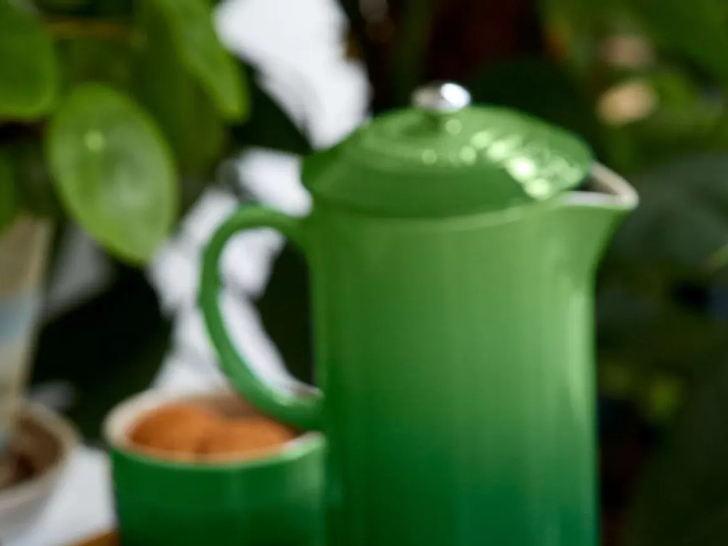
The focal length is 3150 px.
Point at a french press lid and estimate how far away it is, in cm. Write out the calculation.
Location: (448, 161)
Opposite edges: (304, 168), (592, 153)
Apparent span = sqrt((592 - 304)^2 + (168 - 153)^2) = 288 px
Real span: about 11.1 cm
Depth = focal length * real span / apparent span = 3150 * 11.1 / 288 = 121.4 cm
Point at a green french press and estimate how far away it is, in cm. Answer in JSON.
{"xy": [449, 373], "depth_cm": 122.1}
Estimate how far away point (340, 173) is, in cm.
121.7
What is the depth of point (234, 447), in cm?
137.8
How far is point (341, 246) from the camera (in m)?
1.22
